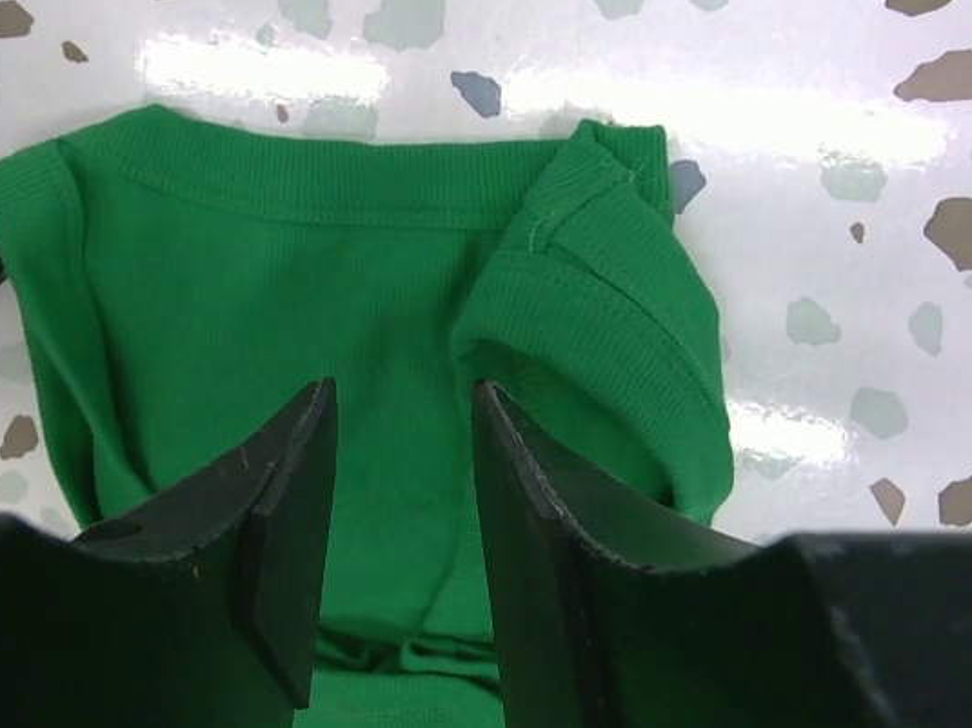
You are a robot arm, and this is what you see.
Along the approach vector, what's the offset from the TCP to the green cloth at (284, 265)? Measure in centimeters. ~5.5 cm
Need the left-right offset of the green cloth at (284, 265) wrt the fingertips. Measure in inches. 1.3 in to the left
